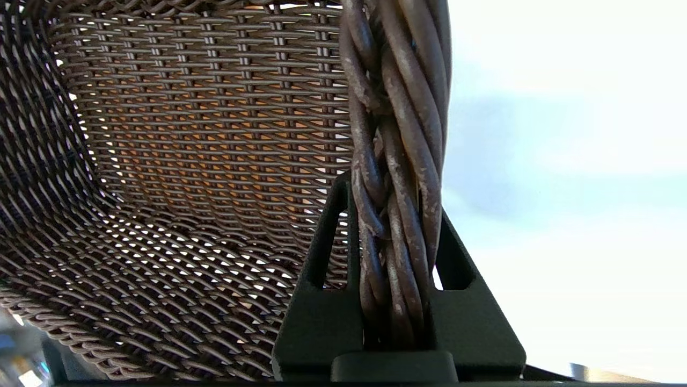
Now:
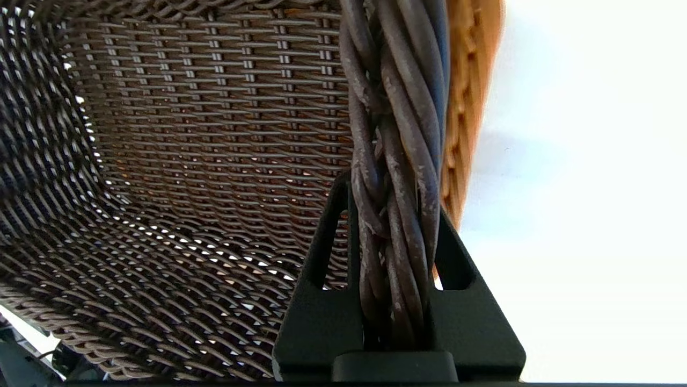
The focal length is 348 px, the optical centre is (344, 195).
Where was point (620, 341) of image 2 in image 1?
[525, 275]
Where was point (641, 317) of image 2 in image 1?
[529, 248]
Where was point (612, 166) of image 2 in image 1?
[460, 128]
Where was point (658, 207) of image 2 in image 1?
[501, 150]
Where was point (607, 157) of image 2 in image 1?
[455, 122]
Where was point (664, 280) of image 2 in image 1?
[530, 210]
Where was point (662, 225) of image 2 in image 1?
[509, 164]
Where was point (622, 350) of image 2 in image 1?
[529, 284]
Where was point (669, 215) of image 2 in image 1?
[509, 155]
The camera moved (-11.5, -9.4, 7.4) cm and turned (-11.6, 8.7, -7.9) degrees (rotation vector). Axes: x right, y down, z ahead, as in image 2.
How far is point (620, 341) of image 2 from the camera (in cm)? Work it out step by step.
Match in image 1: (525, 275)
Lens distortion: small
Without the rotation = (525, 275) rotated by (11.6, -8.7, 7.9) degrees = (451, 219)
Disparity in x = 451 - 620 = -169 px
Pixels from centre = 451 - 344 = 107 px
Depth = (focal length * move right - pixels from centre * move ahead) / disparity = (348 * (-11.5) - 107 * 7.4) / (-169) = (-4002 - 791.8) / (-169) = -4793.8 / (-169) = 28.4 cm
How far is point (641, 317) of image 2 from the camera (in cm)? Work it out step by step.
Match in image 1: (529, 248)
Lens distortion: small
Without the rotation = (529, 248) rotated by (11.6, -8.7, 7.9) degrees = (460, 196)
Disparity in x = 460 - 641 = -181 px
Pixels from centre = 460 - 344 = 116 px
Depth = (focal length * move right - pixels from centre * move ahead) / disparity = (348 * (-11.5) - 116 * 7.4) / (-181) = (-4002 - 858.4) / (-181) = -4860.4 / (-181) = 26.9 cm
